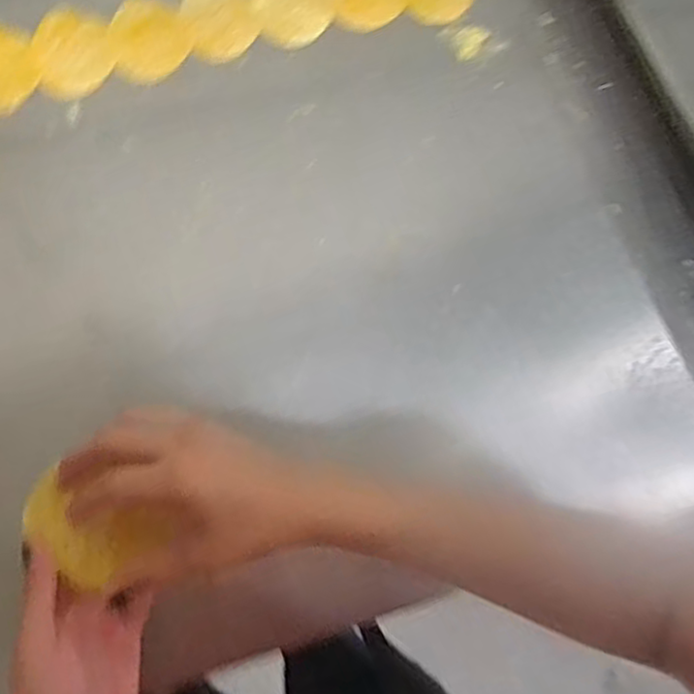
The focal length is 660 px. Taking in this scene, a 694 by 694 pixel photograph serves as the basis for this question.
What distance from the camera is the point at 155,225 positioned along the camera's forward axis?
21.13 inches

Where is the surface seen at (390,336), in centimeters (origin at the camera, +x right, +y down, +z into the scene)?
(3.2, -1.2, 57.5)

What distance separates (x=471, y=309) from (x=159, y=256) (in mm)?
269

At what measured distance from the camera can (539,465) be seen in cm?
58.2

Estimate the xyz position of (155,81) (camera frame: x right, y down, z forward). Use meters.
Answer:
(-0.173, -0.241, 0.547)

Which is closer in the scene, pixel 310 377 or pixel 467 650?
pixel 310 377

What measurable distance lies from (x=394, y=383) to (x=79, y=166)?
326 mm

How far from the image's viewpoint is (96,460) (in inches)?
14.36

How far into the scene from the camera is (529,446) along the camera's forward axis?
58.2 cm

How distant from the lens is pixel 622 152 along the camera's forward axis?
0.639m

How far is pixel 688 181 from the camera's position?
64.8 cm

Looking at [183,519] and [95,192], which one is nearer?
[183,519]

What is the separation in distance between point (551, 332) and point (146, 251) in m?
0.347

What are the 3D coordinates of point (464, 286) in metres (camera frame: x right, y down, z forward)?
(0.097, -0.056, 0.589)

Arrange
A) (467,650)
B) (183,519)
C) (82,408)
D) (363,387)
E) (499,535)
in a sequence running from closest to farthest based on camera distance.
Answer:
(183,519) → (499,535) → (82,408) → (363,387) → (467,650)

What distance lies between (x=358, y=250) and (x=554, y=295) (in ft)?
0.559

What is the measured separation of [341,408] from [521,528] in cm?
17.4

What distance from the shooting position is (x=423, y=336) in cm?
58.1

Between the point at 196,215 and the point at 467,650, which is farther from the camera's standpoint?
the point at 467,650

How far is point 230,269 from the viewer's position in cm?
54.7

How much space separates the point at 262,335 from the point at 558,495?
10.26 inches

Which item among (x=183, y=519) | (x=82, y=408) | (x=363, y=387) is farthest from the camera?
(x=363, y=387)

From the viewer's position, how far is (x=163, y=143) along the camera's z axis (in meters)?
0.544
